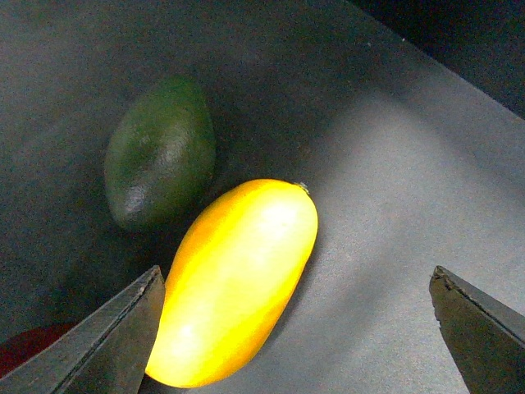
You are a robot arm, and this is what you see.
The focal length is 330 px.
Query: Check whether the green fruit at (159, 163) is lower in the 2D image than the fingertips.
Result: no
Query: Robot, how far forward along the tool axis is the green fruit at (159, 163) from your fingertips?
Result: roughly 7.9 cm
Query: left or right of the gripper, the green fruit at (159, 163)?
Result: left
